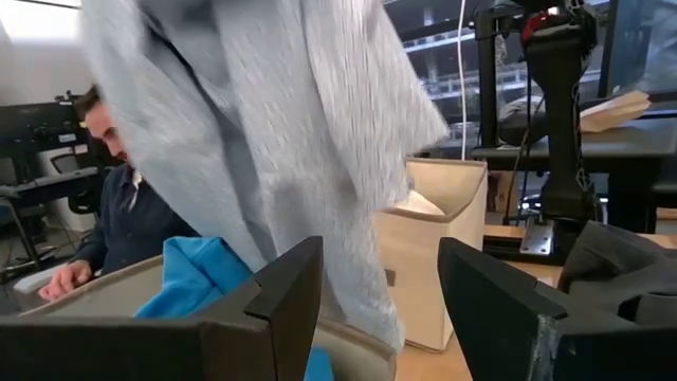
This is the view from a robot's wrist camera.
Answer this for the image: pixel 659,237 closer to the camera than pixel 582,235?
No
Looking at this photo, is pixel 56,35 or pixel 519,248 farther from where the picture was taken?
pixel 56,35
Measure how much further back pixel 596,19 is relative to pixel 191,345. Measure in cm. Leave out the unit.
47
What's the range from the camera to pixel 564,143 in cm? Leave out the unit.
55
